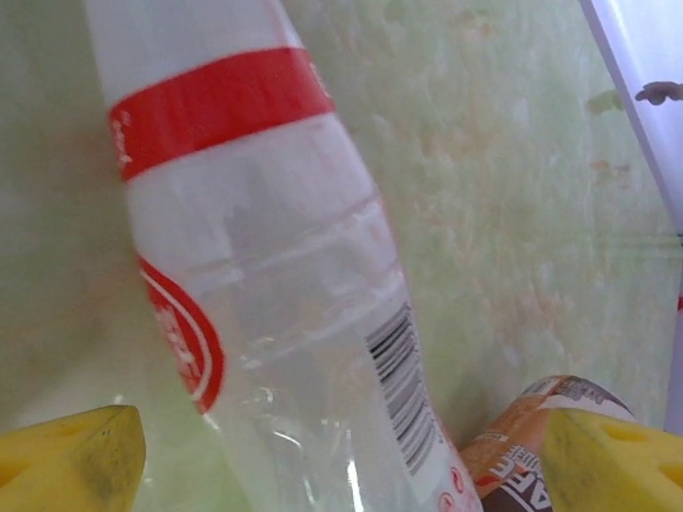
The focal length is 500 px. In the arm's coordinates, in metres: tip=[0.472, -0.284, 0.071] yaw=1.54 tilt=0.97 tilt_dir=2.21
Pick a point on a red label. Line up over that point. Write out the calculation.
Red label: at (250, 93)
Spot straight below the gripper: (332, 399)
Offset right in the picture ≈ -0.018 m
Offset up in the picture ≈ 0.056 m
Picture right, in the arm's axes = (cos(yaw), sin(yaw)) = (cos(1.54), sin(1.54)) = (0.031, 1.000)
Picture up, in the arm's axes = (-sin(yaw), cos(yaw)) = (-1.000, 0.031)
Move = offset right × picture right + offset up × picture up = -0.018 × (0.031, 1.000) + 0.056 × (-1.000, 0.031) = (-0.057, -0.016) m
Goal = tip + move = (0.472, -0.284) + (-0.057, -0.016) = (0.415, -0.300) m
Length of the move = √((-0.057)² + (-0.016)²) = 0.059 m
Already lined up (within 0.02 m)? 0.059 ≥ 0.02, so no
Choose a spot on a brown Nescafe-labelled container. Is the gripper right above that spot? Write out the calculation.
Brown Nescafe-labelled container: at (502, 459)
Spot straight below the gripper: (332, 399)
Offset right in the picture ≈ 0.114 m
Offset up in the picture ≈ -0.049 m
Picture right, in the arm's axes = (cos(yaw), sin(yaw)) = (cos(1.54), sin(1.54)) = (0.031, 1.000)
Picture up, in the arm's axes = (-sin(yaw), cos(yaw)) = (-1.000, 0.031)
Move = offset right × picture right + offset up × picture up = 0.114 × (0.031, 1.000) + (-0.049) × (-1.000, 0.031) = (0.053, 0.112) m
Goal = tip + move = (0.472, -0.284) + (0.053, 0.112) = (0.525, -0.172) m
Length of the move = √(0.053² + 0.112²) = 0.124 m
Lined up (within 0.02 m)? 0.124 ≥ 0.02, so no
